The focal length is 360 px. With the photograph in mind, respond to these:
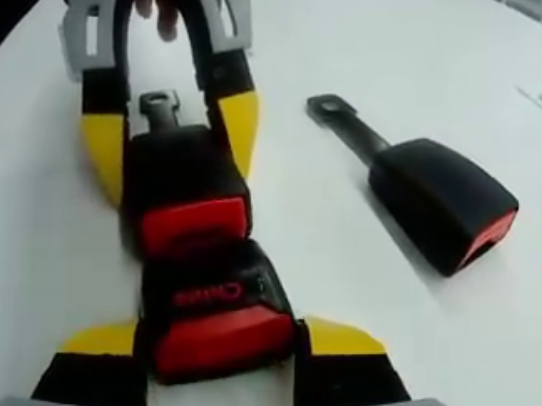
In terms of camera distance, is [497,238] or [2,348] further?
[497,238]

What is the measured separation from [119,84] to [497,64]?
451 millimetres

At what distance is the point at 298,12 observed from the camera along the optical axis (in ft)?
1.44

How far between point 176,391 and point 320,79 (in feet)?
0.83

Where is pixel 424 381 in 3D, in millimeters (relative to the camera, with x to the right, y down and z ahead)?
(62, 69, 116)

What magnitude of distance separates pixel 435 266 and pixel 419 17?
0.49 meters

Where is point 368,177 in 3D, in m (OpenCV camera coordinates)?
(0.054, -0.013, 0.190)

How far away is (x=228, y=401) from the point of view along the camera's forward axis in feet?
0.36

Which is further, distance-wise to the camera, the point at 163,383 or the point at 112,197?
the point at 112,197

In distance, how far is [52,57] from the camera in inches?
12.54

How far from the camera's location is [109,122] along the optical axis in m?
0.15

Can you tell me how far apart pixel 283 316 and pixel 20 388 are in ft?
0.34

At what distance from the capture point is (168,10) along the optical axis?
18.3 cm

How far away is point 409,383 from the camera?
0.381ft

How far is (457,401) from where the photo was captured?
0.11 meters

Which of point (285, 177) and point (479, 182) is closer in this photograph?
point (479, 182)

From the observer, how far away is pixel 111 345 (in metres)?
0.09

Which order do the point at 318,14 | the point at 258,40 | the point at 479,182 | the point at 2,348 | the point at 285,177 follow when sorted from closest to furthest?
1. the point at 2,348
2. the point at 479,182
3. the point at 285,177
4. the point at 258,40
5. the point at 318,14

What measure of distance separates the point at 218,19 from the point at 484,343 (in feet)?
0.65

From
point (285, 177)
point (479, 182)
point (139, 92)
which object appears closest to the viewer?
point (479, 182)

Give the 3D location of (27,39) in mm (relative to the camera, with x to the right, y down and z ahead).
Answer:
(-342, -234, 379)

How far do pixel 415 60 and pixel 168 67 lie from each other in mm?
254

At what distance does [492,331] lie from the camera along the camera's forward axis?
0.427ft
